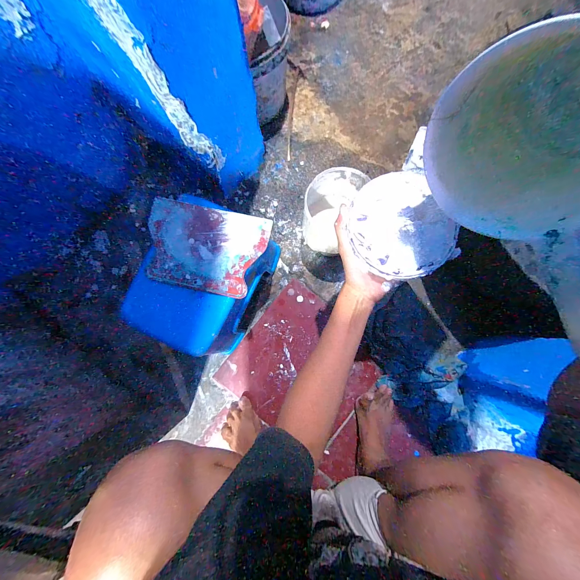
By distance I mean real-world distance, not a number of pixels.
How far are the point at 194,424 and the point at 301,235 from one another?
19.63 inches

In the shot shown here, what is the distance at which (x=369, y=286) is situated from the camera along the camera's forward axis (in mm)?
336

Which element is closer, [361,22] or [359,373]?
[359,373]

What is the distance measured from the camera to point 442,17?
68.4 cm

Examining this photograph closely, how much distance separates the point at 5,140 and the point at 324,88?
26.34 inches

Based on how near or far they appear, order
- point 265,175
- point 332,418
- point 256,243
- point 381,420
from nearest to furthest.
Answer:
point 332,418, point 256,243, point 381,420, point 265,175

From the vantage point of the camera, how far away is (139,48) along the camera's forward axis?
0.826ft

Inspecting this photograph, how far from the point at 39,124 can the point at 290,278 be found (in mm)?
504

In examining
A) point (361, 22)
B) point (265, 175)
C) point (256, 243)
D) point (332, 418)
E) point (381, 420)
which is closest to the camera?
point (332, 418)

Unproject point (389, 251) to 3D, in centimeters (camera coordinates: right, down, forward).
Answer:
(12.9, -5.0, 32.2)

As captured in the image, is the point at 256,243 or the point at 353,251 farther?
the point at 256,243

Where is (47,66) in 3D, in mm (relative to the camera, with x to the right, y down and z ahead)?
(-359, -330, 366)

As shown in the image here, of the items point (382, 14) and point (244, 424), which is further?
point (382, 14)

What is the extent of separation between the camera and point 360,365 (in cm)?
57.0

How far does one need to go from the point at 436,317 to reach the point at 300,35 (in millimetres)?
827

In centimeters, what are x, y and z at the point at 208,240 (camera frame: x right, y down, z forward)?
(-14.3, -8.8, 43.6)

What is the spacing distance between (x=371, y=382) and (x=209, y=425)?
1.257 ft

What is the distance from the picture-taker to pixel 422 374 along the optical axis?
1.791ft

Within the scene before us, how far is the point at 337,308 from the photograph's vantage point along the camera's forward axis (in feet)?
1.15

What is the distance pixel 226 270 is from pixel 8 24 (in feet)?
1.34

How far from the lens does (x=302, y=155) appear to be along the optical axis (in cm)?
62.7

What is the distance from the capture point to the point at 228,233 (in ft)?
1.43

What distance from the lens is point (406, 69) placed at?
2.186 ft
